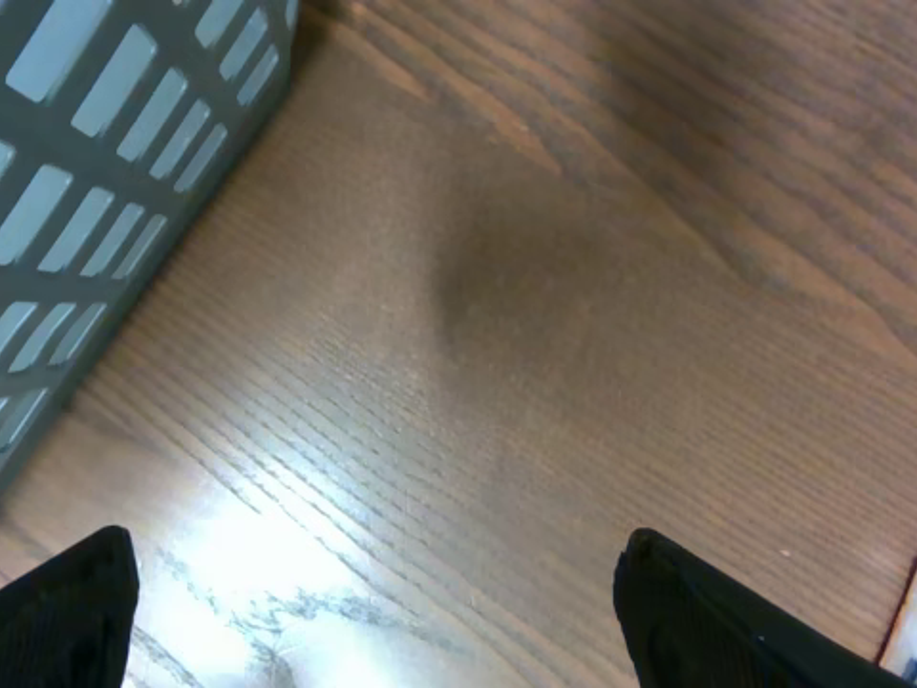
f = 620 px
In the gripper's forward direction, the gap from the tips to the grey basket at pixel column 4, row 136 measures 5.4 cm.
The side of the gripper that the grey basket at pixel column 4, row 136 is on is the left.
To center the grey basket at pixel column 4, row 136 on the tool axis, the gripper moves 7.0 cm left and 5.6 cm up.
